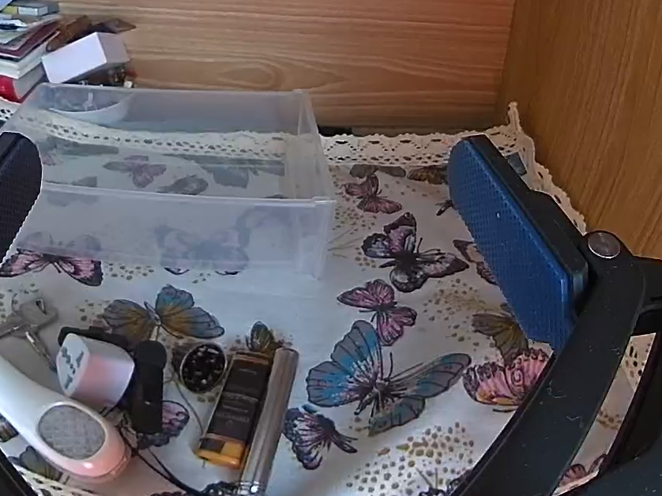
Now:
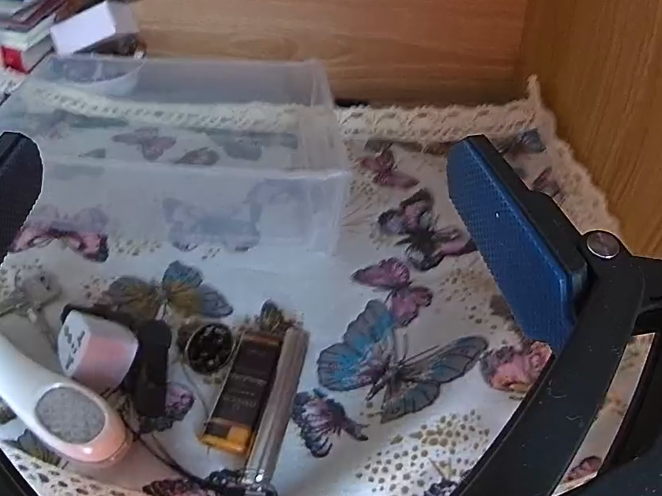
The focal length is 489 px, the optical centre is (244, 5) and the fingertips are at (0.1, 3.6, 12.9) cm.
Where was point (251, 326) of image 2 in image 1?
[242, 346]
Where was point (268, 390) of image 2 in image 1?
[260, 407]
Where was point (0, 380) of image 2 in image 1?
[1, 399]
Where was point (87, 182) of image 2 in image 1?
[80, 208]
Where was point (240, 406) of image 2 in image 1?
[234, 422]
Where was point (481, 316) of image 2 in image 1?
[464, 334]
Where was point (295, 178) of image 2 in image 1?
[282, 204]
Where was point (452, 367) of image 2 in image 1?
[436, 383]
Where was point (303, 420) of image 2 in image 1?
[294, 434]
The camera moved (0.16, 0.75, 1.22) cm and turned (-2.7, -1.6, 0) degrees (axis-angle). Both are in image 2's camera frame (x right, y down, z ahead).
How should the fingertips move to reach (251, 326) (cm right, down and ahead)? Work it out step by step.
Same point in image 1: (242, 346)
Lens distortion: too large to triangulate
Depth by eye ≈ 24.6 cm
Right of the camera ≈ 0.4 cm
Down from the camera ≈ 19.1 cm
From the fingertips = (right, down, depth) − fingertips = (0.4, 19.1, 24.6) − (0.1, 3.6, 12.9) = (0.3, 15.5, 11.7) cm
Would the fingertips close on that exact spot? no
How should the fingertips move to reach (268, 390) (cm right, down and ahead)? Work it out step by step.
Same point in image 1: (260, 407)
Lens distortion: too large to triangulate
Depth by eye ≈ 19.4 cm
Right of the camera ≈ 1.2 cm
Down from the camera ≈ 19.9 cm
From the fingertips = (right, down, depth) − fingertips = (1.2, 19.9, 19.4) − (0.1, 3.6, 12.9) = (1.1, 16.3, 6.5) cm
Would the fingertips close on that exact spot? no
